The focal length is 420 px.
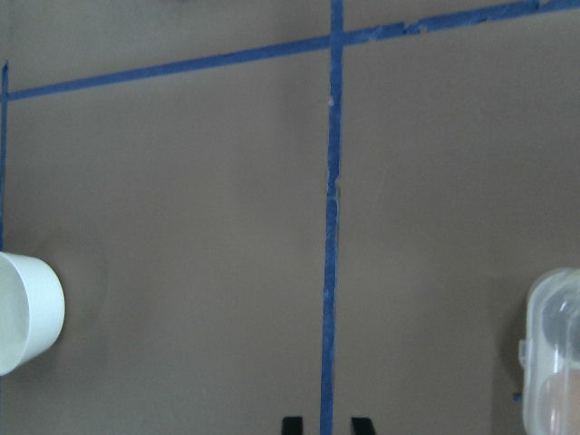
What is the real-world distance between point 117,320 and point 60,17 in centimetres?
32.1

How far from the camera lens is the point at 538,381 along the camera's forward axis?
244 mm

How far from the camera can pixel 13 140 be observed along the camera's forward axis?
18.57 inches

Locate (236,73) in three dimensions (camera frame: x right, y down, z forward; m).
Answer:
(-0.045, -0.117, 0.346)

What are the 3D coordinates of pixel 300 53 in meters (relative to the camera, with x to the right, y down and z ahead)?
(0.007, -0.125, 0.322)

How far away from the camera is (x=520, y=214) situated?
0.259 metres

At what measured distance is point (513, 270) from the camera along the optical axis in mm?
260

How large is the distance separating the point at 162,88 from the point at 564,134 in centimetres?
31.5

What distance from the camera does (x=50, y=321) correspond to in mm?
409

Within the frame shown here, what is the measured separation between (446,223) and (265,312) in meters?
0.152

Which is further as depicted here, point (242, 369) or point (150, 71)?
point (150, 71)

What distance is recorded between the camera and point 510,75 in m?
0.262

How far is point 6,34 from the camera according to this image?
480mm

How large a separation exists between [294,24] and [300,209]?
14.3 centimetres

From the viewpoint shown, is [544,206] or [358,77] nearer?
[544,206]

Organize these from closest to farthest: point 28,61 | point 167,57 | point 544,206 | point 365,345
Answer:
point 544,206 < point 365,345 < point 167,57 < point 28,61

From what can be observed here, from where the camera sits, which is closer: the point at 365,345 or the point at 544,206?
the point at 544,206

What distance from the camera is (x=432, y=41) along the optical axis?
0.924ft

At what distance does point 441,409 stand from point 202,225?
0.228 metres

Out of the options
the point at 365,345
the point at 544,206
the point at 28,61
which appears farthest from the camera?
the point at 28,61

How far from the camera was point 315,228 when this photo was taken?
1.034 feet

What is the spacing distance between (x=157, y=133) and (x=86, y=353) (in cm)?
23.1

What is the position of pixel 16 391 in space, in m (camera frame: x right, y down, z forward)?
(-0.306, 0.196, 0.464)
